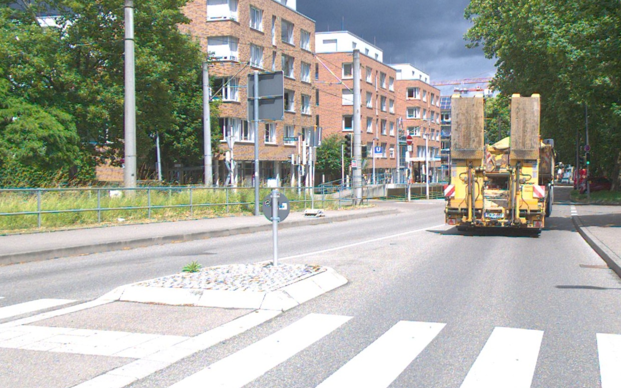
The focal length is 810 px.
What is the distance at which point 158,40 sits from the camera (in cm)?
3924

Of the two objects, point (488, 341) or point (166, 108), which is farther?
point (166, 108)

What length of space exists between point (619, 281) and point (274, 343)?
6.56 m

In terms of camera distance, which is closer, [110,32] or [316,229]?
[316,229]

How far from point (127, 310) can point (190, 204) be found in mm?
16280

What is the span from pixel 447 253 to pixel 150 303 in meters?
8.08

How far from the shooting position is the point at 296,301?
9.40 meters

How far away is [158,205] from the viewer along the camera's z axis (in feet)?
80.0

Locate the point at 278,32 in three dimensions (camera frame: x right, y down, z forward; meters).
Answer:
(-2.64, -12.67, 66.56)

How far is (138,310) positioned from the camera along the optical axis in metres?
9.30

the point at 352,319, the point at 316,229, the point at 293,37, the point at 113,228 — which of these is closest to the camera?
the point at 352,319

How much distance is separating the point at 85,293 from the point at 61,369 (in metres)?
4.29

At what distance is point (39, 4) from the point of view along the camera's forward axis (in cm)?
3581

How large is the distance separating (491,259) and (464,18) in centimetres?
4210

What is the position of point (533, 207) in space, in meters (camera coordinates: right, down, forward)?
(5.57, 0.33, 19.90)

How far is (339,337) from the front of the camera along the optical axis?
7813 mm

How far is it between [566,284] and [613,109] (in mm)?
10669

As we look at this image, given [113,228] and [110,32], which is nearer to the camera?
[113,228]

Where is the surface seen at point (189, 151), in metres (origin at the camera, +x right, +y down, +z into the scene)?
(-8.34, -2.82, 56.94)

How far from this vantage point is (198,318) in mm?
8760

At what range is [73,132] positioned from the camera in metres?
36.3

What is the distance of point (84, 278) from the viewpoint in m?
12.2

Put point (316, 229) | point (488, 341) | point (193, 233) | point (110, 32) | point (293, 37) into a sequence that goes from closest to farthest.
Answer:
point (488, 341), point (193, 233), point (316, 229), point (110, 32), point (293, 37)
